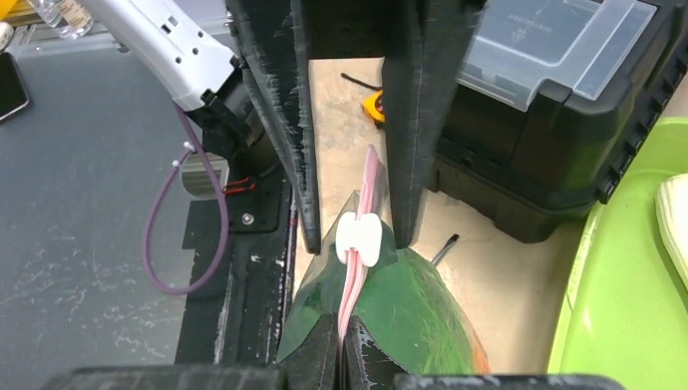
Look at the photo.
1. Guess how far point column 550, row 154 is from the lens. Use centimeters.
Approximately 32.1 centimeters.
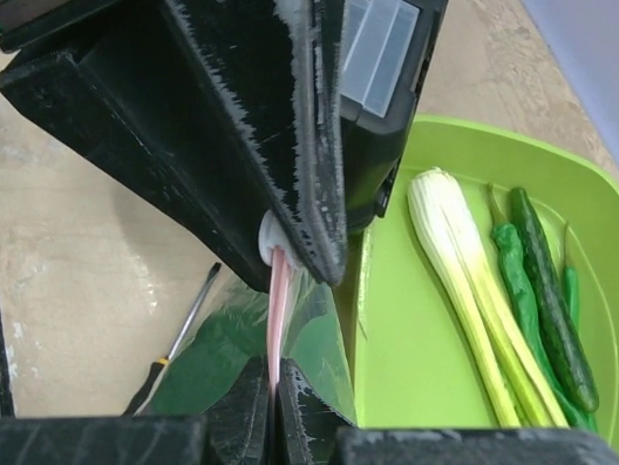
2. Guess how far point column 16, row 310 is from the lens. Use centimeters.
Approximately 39.5 centimeters.
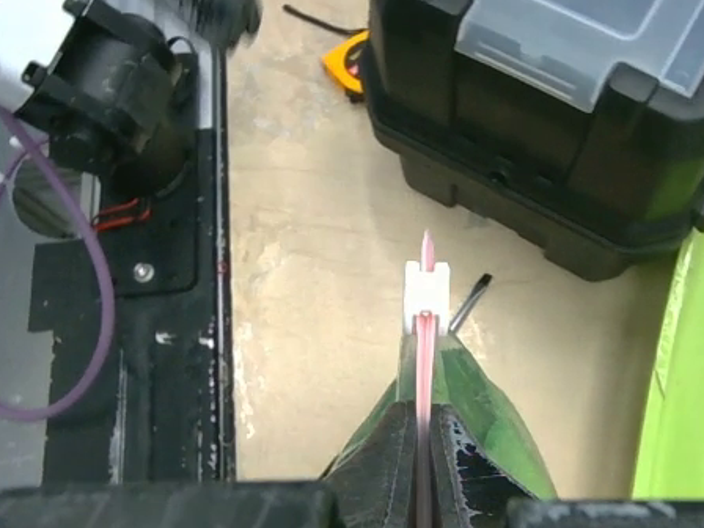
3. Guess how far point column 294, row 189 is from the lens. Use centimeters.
Approximately 52.0 centimeters.
